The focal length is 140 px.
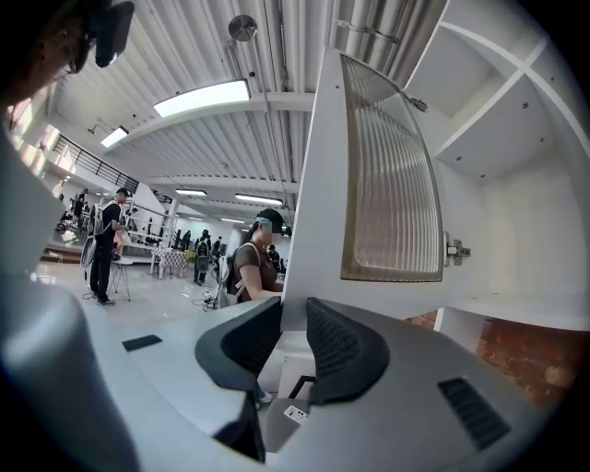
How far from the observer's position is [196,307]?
7.594 ft

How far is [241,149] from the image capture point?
210.4cm

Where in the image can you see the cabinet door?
[387,175]

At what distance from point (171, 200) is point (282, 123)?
480.4cm

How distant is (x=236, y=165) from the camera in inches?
102.00

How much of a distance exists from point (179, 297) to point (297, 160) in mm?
3808

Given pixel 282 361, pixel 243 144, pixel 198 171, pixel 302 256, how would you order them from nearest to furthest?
pixel 302 256 → pixel 282 361 → pixel 243 144 → pixel 198 171

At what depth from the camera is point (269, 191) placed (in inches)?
134.43

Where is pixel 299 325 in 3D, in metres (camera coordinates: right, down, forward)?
(0.003, 0.076, 0.101)

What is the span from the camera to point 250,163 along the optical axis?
2.487m

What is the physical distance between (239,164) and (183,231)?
357.9cm

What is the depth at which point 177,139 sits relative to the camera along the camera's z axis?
1792 millimetres

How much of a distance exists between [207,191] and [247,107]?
3234 mm

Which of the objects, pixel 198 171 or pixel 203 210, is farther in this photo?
pixel 203 210

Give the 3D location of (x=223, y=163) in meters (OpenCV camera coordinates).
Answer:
(-1.486, -1.427, 2.544)

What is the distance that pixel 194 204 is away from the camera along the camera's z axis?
4.033 m

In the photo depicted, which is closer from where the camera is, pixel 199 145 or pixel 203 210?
pixel 199 145

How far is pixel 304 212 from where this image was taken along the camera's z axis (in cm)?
11.4
